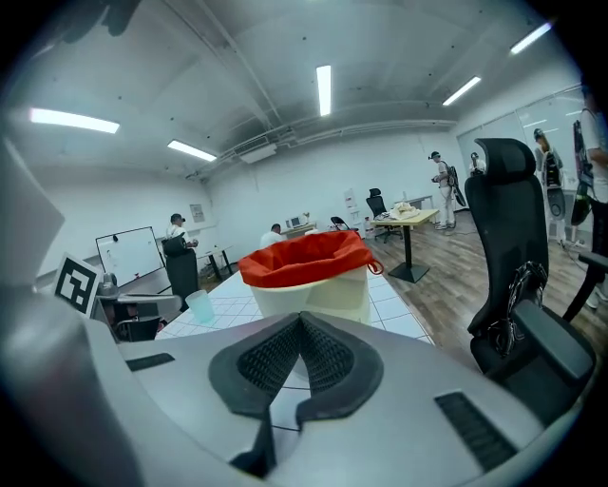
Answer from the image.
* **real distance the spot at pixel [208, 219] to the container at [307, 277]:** 510.2 cm
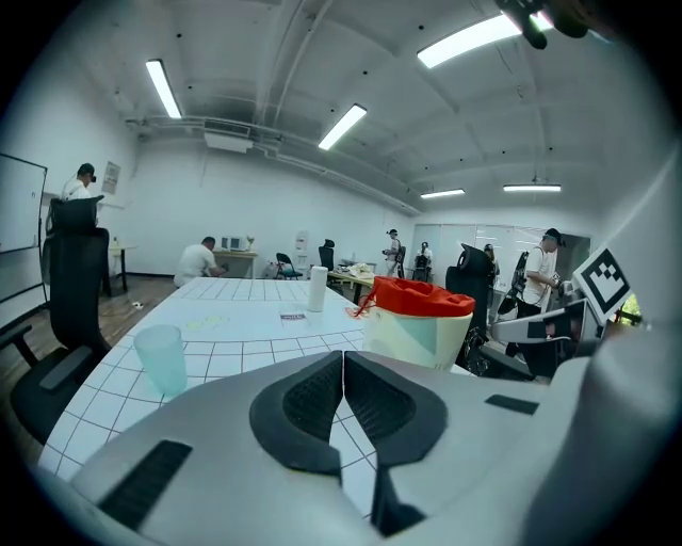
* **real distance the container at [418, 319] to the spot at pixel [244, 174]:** 420.0 cm
